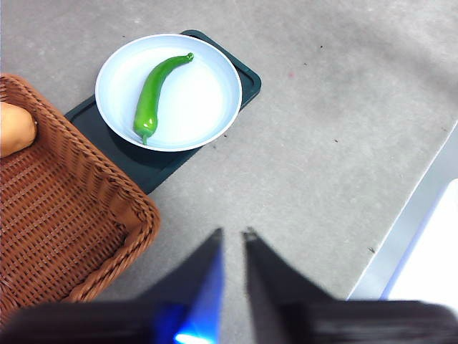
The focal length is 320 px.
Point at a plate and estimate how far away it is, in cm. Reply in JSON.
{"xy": [201, 93], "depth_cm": 49.3}
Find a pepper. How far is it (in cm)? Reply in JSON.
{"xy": [145, 121], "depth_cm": 42.2}
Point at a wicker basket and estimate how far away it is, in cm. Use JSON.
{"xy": [79, 221], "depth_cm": 38.7}
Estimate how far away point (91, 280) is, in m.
0.313
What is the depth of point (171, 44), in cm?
50.3
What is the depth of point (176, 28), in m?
0.557
